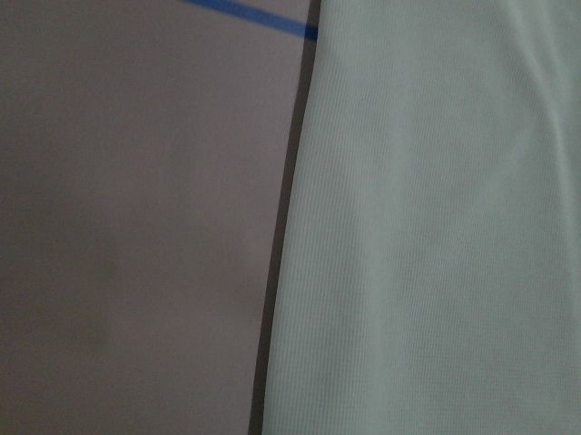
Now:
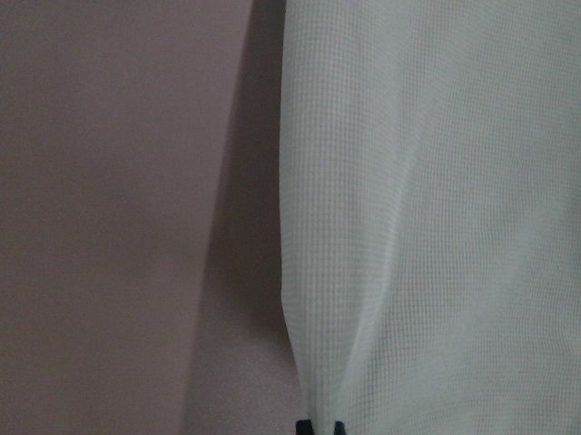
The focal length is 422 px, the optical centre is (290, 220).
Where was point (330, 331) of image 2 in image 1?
out of view
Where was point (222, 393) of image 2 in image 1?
out of view
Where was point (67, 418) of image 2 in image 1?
out of view
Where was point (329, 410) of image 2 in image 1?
out of view
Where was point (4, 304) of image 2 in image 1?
out of view
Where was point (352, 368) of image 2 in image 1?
out of view
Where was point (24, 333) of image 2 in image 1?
out of view
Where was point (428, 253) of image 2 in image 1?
out of view
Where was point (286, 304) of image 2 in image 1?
out of view
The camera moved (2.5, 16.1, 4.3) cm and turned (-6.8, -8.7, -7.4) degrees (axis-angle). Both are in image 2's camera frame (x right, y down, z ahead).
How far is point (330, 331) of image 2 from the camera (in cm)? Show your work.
In image 1: out of view, so can't triangulate
Estimated depth ≈ 15.5 cm
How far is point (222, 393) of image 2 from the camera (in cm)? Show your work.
In image 1: out of view, so can't triangulate
Estimated depth ≈ 20.1 cm
